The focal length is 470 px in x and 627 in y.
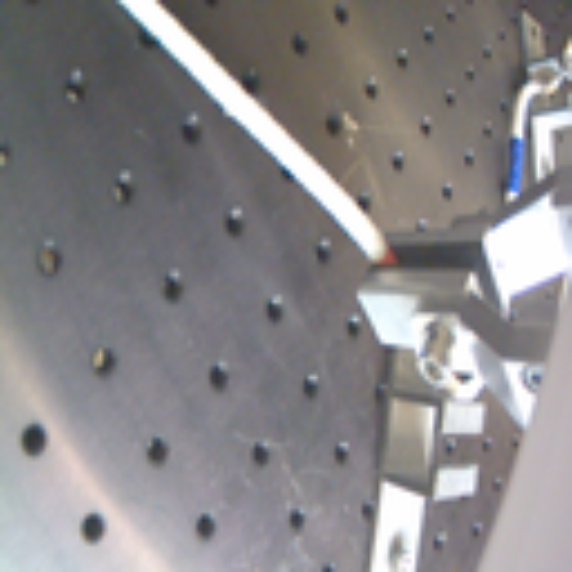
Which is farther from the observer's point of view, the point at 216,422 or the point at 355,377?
the point at 355,377

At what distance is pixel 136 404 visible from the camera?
12.3cm

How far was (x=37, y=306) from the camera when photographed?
0.109m

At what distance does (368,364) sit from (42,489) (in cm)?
11.7

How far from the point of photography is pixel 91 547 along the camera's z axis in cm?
11.4

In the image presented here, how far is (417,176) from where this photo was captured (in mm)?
192

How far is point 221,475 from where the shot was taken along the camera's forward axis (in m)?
0.138

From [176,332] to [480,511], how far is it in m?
0.180

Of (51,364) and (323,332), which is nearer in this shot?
(51,364)

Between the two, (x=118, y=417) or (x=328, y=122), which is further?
(x=328, y=122)

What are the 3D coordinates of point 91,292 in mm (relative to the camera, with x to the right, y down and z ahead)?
(-50, 2, 117)

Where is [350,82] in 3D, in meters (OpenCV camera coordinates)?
(0.026, -0.058, 0.171)

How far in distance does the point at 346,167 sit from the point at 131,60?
8.2 cm

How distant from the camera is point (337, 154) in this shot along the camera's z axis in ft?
0.545

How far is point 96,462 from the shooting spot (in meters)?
0.116

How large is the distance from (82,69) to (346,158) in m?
0.095

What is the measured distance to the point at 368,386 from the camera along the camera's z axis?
0.174 meters
